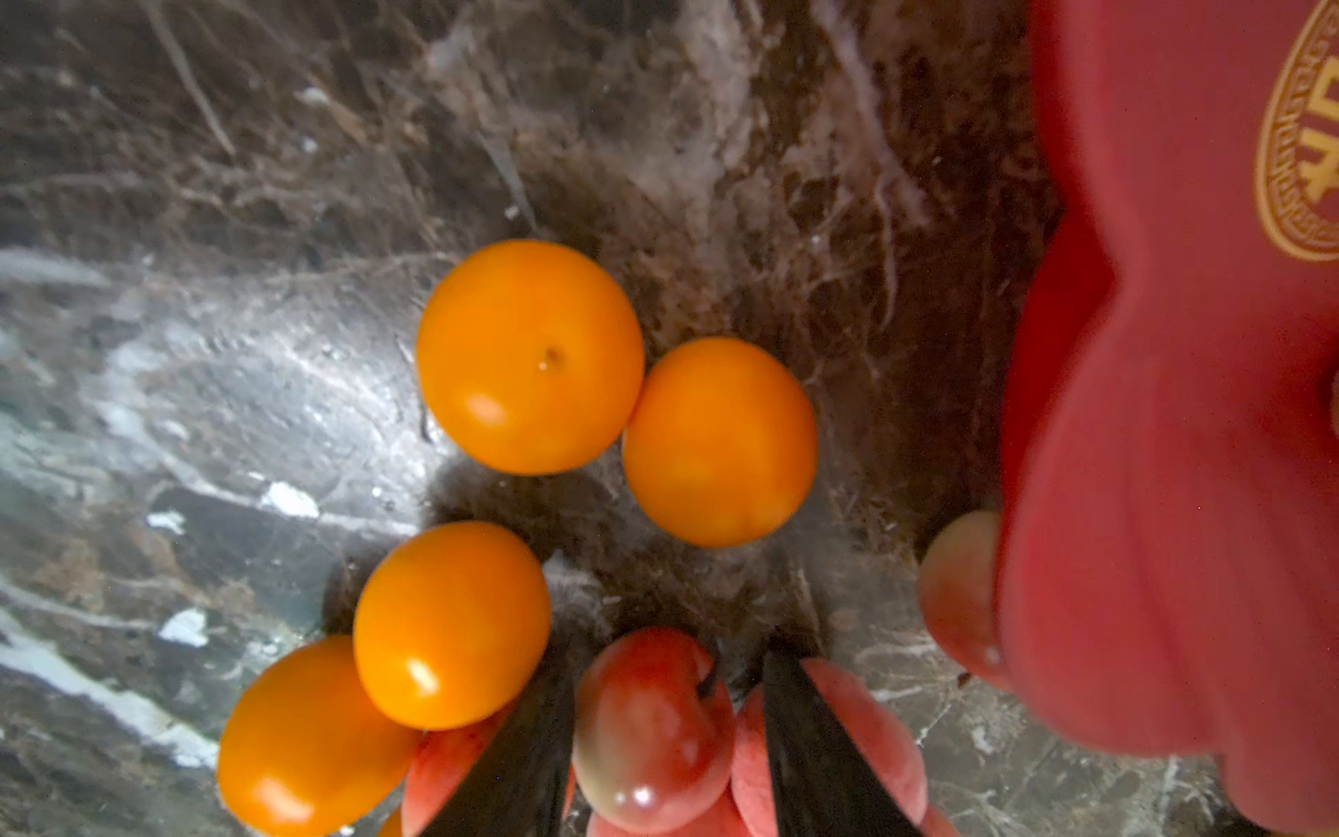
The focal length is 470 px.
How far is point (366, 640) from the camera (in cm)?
7.7
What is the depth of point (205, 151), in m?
0.071
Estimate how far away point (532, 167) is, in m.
0.078
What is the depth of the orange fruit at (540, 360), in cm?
6.2
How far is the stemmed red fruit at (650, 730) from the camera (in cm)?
9.0
